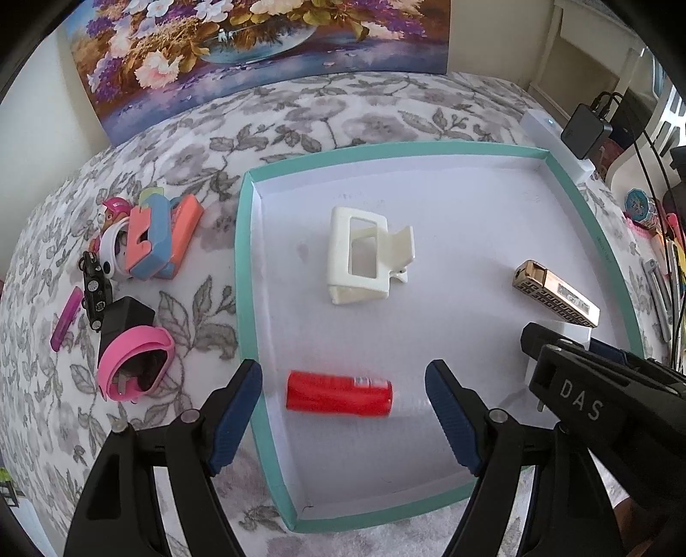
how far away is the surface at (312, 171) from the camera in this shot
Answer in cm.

18.4 cm.

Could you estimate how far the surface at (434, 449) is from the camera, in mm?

128 mm.

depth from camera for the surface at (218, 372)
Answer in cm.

15.2 cm.

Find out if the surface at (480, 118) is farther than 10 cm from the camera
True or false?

True.

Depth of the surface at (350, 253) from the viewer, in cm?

14.2 cm.

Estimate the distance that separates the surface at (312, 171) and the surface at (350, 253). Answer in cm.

8.8 cm.

